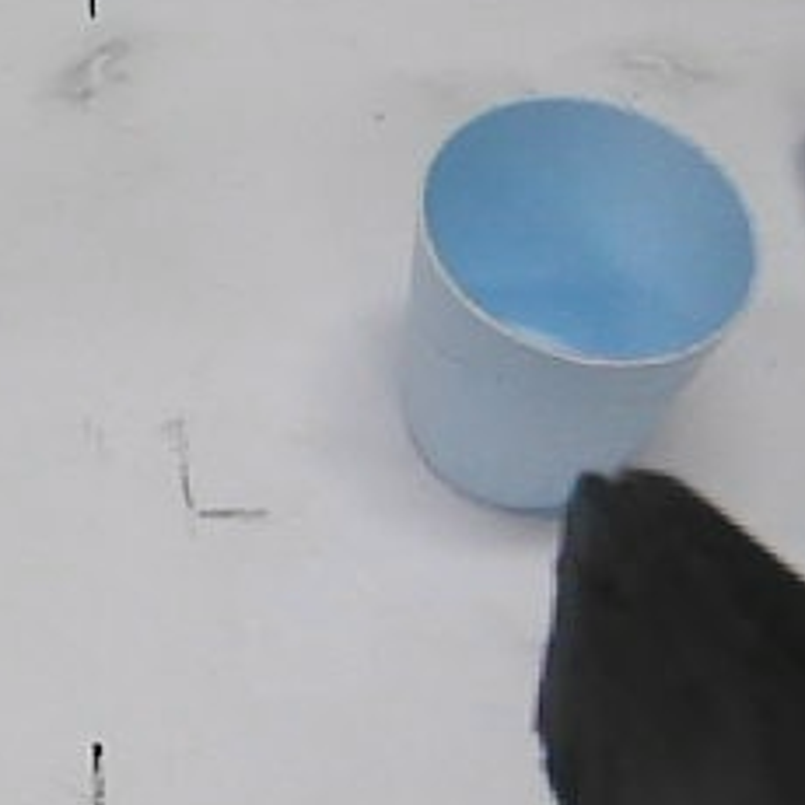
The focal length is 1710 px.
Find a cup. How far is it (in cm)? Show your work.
Pixel: (582, 246)
Edges: (424, 455), (664, 128)
Apparent span = √((664 - 424)² + (455 - 128)²) = 406 px
True span ≈ 9.8 cm
Distance from the camera = focal length × true span / apparent span = 1710 × 9.8 / 406 = 41.3 cm
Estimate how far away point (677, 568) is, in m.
0.097
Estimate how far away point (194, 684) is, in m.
0.391
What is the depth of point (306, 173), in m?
0.491
